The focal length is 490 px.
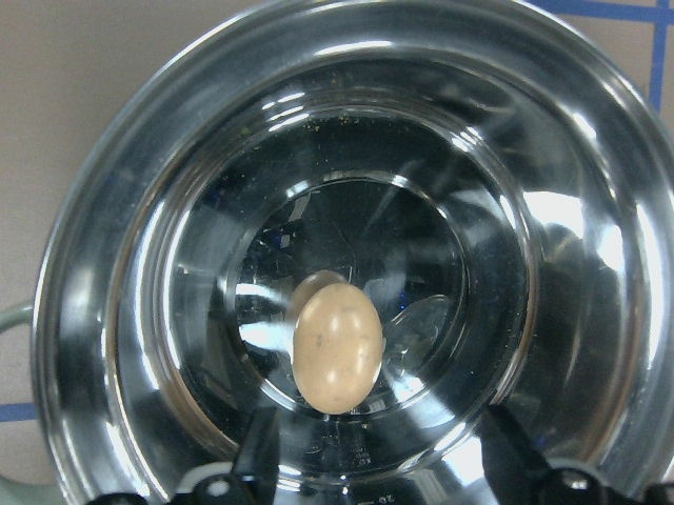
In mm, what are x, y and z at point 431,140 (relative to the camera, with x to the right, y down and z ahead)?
(44, -55, 240)

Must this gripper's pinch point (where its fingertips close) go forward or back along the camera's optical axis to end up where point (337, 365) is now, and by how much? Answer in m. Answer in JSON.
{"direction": "forward", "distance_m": 0.045}

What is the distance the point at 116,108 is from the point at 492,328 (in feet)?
0.76

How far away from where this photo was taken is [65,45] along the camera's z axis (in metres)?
0.25

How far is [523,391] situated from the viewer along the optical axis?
248 mm

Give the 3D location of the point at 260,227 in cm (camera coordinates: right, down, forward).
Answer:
(-4.0, -1.2, 24.2)

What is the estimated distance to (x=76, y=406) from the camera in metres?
0.15

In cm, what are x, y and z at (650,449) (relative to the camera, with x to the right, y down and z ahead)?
(12.7, 8.2, 19.9)

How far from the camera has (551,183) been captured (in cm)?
22.0

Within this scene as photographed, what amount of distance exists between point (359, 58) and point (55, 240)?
11.3cm

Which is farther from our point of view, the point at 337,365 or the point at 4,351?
the point at 4,351

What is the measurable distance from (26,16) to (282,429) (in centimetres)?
24.5

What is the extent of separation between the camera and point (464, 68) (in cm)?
18.3

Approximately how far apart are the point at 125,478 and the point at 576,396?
18.9cm

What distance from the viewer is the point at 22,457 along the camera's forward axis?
26.6 centimetres

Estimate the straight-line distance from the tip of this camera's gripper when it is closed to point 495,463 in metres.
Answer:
0.04

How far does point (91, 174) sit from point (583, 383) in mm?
215

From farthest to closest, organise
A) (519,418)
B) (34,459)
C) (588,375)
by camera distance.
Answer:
1. (34,459)
2. (519,418)
3. (588,375)

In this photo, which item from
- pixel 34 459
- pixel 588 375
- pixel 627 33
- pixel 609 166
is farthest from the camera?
pixel 627 33

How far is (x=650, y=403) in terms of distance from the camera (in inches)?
8.00

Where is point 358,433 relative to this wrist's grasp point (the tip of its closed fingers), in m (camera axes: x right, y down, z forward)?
(-0.003, 0.038, 0.096)

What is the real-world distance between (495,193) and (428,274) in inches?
2.16

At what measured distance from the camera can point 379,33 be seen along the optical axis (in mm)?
163

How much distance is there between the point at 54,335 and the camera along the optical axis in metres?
0.14

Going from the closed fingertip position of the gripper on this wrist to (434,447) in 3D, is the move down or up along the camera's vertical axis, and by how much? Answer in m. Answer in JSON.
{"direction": "down", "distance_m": 0.045}

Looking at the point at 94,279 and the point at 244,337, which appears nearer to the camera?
the point at 94,279

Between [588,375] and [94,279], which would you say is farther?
[588,375]
